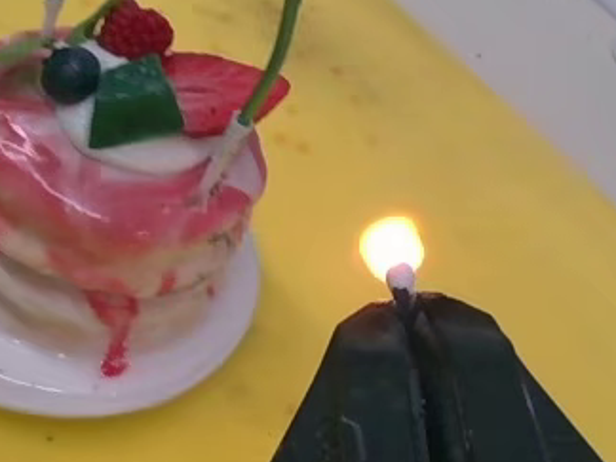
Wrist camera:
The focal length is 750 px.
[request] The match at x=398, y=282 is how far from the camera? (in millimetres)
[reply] Close to 112 mm.
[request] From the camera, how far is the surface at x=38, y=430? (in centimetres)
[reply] It's roughly 20.8 cm from the lens.
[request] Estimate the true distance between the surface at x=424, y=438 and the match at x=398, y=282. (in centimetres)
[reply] It comes to 4.4 cm.
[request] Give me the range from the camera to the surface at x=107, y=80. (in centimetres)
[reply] 18.3 cm or so.
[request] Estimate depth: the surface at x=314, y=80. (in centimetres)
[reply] Somewhere near 36.6 cm.
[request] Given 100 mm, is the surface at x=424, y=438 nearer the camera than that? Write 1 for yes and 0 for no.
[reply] 1
